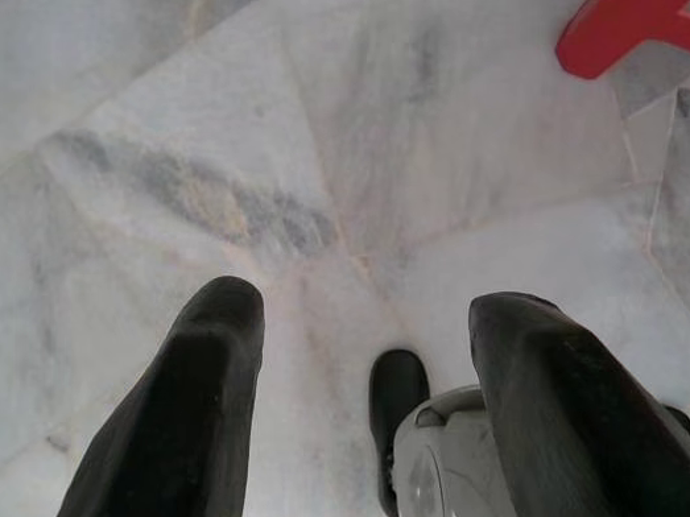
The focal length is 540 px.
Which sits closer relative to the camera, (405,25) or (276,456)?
(276,456)

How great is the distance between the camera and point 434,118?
0.675 meters

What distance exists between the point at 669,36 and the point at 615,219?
0.205 meters

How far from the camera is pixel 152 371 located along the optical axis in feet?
0.224

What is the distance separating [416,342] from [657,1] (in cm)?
42.4

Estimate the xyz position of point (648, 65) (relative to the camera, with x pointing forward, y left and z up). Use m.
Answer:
(0.685, -0.379, 0.242)

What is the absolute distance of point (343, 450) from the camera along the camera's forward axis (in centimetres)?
62.3

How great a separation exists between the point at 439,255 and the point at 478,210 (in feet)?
0.238

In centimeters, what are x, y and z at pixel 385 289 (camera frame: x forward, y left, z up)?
(64.6, -4.9, -3.7)

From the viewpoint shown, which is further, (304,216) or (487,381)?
(304,216)

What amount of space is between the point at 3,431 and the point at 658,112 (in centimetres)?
89.9

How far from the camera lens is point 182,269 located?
0.651 m

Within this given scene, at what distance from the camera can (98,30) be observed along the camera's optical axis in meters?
0.691

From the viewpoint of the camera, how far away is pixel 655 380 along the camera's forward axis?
0.638 m

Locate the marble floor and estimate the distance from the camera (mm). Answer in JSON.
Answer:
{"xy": [100, 92], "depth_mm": 681}

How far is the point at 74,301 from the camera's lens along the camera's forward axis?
64.9 centimetres

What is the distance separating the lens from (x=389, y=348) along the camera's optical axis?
638mm

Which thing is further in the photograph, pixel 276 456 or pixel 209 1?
pixel 209 1
